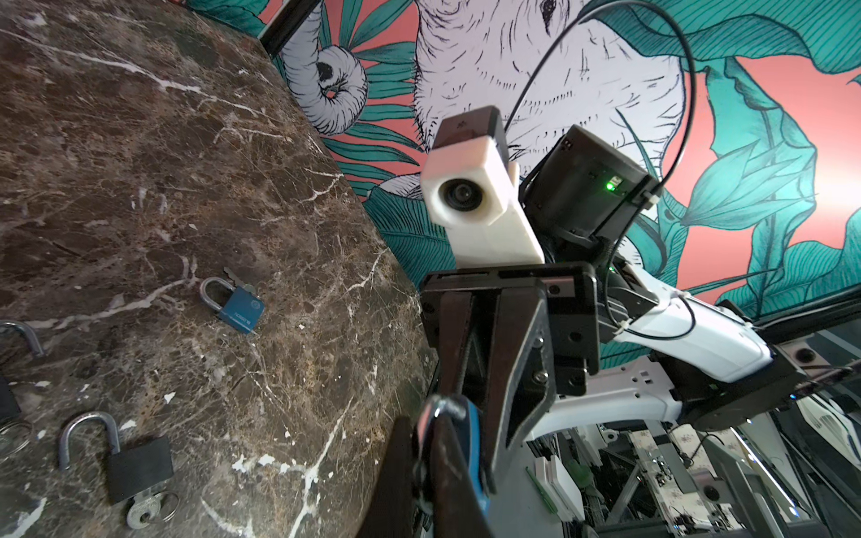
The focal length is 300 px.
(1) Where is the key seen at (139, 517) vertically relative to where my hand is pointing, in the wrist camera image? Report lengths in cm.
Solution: According to the wrist camera, the key seen at (139, 517) sits relative to the claw's center line at 14.9 centimeters down.
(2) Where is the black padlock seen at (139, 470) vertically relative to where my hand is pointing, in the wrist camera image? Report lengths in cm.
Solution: According to the wrist camera, the black padlock seen at (139, 470) sits relative to the claw's center line at 12.5 centimeters down.
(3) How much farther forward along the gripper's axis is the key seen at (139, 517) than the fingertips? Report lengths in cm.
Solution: Depth-wise, along the approach, the key seen at (139, 517) lies in front of the fingers by 5.0 centimeters.
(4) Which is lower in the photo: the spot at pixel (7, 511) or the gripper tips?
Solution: The spot at pixel (7, 511) is lower in the photo.
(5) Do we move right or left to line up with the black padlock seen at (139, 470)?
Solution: The side of the gripper that the black padlock seen at (139, 470) is on is the left.
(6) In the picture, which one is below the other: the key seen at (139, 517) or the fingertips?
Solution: In the picture, the key seen at (139, 517) is below the fingertips.
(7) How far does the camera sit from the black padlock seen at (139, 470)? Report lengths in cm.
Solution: Seen from the camera, the black padlock seen at (139, 470) lies at a depth of 20.6 centimeters.
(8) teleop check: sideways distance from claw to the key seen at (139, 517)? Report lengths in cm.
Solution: To line the gripper up with the key seen at (139, 517), it needs to move 18.8 centimeters to the left.
